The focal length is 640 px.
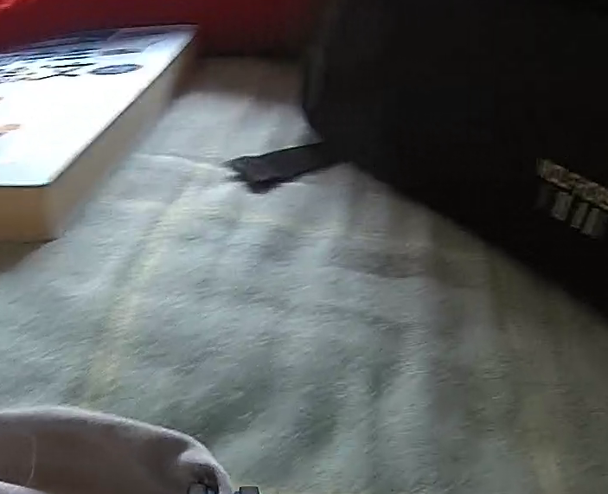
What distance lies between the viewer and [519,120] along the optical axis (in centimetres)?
28.6

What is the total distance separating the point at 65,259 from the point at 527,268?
211 mm

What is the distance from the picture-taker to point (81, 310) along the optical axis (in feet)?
0.781

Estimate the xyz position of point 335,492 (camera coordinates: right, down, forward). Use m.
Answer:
(0.010, 0.073, 0.183)

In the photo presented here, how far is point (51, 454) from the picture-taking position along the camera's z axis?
0.152 metres

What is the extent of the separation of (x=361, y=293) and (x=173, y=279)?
78 millimetres

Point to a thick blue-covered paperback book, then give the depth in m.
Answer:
(3, 137), 0.324 m

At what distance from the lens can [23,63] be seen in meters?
0.446

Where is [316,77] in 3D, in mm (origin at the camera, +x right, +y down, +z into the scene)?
(9, -102, 380)

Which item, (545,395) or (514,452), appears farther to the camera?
(545,395)

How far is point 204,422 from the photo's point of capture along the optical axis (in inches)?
7.87

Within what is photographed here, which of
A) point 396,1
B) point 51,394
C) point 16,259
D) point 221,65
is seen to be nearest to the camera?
point 51,394

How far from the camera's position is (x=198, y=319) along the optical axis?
0.241 metres

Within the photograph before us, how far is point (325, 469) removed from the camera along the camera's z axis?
19.0 centimetres

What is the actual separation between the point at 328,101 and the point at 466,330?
175 millimetres

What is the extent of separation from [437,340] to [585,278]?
84mm

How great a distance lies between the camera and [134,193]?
0.318 m

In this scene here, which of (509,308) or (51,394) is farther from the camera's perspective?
(509,308)
